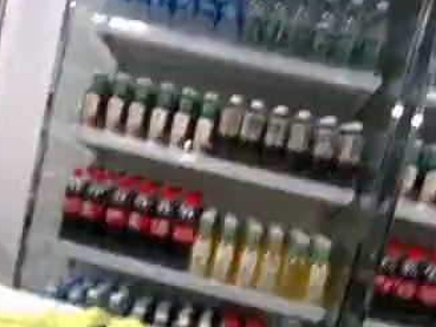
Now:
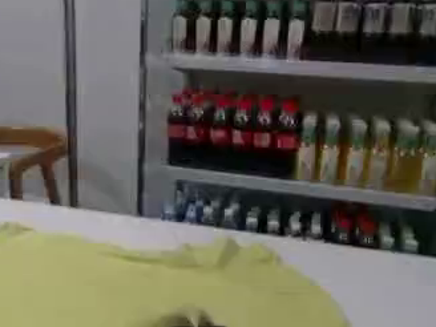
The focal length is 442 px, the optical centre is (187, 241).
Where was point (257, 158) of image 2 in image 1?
[151, 245]
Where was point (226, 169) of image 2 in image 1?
[118, 252]
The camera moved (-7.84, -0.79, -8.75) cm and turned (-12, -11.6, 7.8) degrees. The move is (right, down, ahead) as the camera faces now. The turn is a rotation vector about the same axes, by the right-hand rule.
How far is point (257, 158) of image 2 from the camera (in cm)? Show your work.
In image 1: (151, 245)
Lens distortion: small
Corrected for the turn = (151, 245) rotated by (12, 11.6, -7.8) degrees = (236, 150)
Disparity in x = 236 − 257 = -21 px
Pixels from centre = 236 − 187 = 49 px
Depth = (focal length × move right − pixels from centre × move ahead) ÷ disparity = (442 × (-7.84) − 49 × (-8.75)) ÷ (-21) = (-3465.28 − (-428.75)) ÷ (-21) = -3036.53 ÷ (-21) = 144.6 cm
